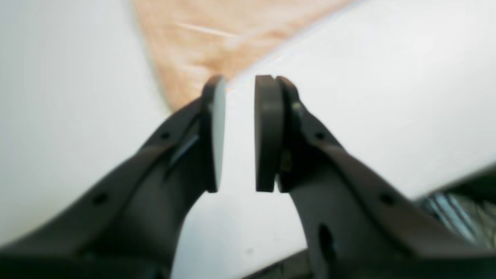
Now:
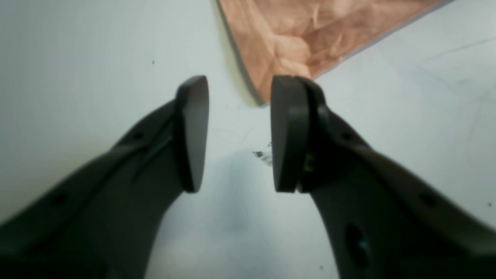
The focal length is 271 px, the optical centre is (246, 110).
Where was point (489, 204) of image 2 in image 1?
hidden
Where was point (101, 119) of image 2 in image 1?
[47, 148]
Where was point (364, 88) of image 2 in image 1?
[249, 99]
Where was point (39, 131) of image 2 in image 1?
out of view
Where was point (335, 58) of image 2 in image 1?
[227, 79]
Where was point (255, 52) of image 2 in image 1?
[172, 80]
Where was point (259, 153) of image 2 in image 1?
hidden
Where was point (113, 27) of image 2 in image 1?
[57, 68]
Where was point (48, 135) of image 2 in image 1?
out of view
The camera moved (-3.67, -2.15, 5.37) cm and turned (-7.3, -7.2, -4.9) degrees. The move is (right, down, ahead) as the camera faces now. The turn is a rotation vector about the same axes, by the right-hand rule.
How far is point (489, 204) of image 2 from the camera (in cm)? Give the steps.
Same point in image 1: hidden, so can't triangulate
Depth by eye ≈ 12.5 cm
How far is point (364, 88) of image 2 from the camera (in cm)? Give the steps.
Same point in image 1: (249, 99)
Lens distortion: small
Corrected for the turn = (249, 99) rotated by (7.3, 7.2, 4.9) degrees = (286, 66)
Shift in x = 286 - 364 = -78 px
Pixels from centre = 286 - 246 = 40 px
Depth = (focal length * move right - pixels from centre * move ahead) / shift = (271 * (-3.67) - 40 * 5.37) / (-78) = (-994.57 - 214.8) / (-78) = -1209.37 / (-78) = 15.5 cm
